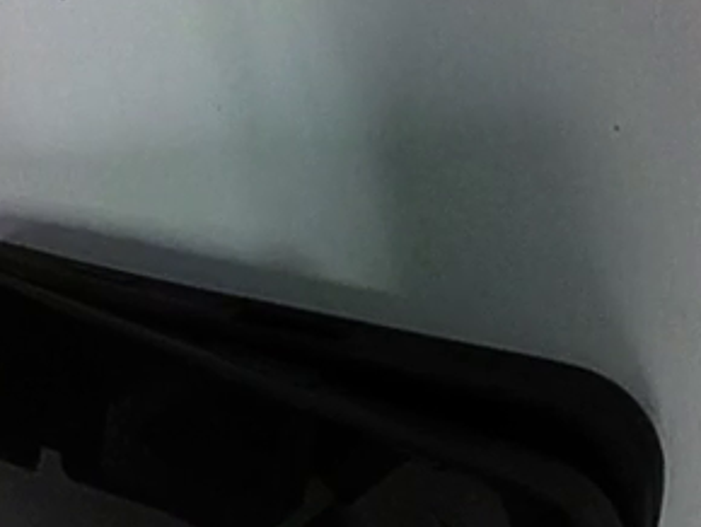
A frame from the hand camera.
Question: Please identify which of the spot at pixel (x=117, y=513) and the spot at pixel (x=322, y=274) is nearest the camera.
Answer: the spot at pixel (x=322, y=274)

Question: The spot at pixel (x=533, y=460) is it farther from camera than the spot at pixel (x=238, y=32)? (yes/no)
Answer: no

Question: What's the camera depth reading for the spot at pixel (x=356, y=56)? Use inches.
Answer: 4.4 inches

